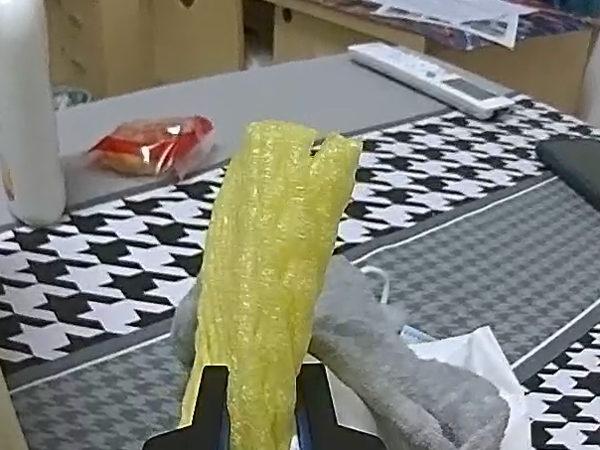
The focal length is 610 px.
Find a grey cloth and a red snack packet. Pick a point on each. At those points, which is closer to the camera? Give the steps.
Grey cloth: pixel (396, 369), depth ≈ 14.9 cm
Red snack packet: pixel (153, 142), depth ≈ 39.8 cm
Comparison: 14.9 < 39.8
Closer to the camera: grey cloth
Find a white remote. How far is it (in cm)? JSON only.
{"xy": [431, 77], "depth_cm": 54.9}
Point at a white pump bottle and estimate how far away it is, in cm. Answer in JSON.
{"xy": [19, 71], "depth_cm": 29.9}
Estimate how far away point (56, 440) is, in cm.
22.3
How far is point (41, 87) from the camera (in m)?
0.31
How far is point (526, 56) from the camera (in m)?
0.93
